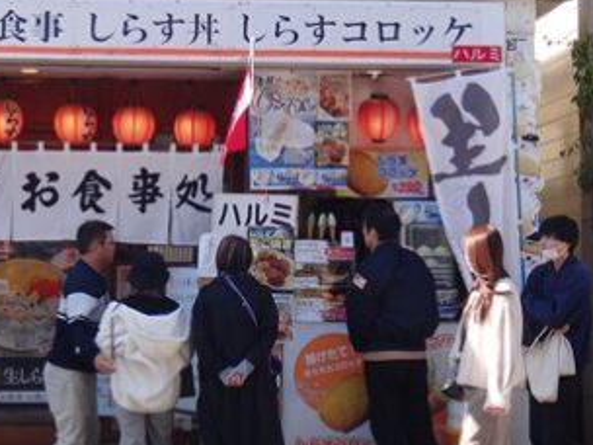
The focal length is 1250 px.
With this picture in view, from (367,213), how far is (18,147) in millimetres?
2984

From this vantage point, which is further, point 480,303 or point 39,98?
point 39,98

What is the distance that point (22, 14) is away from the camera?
875 cm

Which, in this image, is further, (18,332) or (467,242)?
(18,332)

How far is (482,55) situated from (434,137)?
72 centimetres

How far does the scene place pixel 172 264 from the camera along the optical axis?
1026cm

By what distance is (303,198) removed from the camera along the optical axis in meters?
9.96

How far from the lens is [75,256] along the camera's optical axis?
10.3 meters

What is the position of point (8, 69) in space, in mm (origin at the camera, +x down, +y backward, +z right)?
(-1139, -9228, -2144)

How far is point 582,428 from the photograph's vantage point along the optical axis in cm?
1053

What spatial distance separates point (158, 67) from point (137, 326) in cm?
211

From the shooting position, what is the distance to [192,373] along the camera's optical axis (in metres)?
9.09

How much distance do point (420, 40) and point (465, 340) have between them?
2.47 m

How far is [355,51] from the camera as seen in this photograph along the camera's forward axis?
902 cm

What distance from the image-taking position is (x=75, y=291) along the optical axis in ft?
27.4

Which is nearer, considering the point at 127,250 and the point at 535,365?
the point at 535,365

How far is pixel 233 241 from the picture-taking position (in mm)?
8228

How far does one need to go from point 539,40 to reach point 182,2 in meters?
3.97

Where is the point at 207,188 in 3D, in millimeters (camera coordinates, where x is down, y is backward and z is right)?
(-275, -10087, -715)

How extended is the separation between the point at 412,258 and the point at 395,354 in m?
0.65

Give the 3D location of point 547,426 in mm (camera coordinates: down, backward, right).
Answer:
(1337, -8435, 1649)
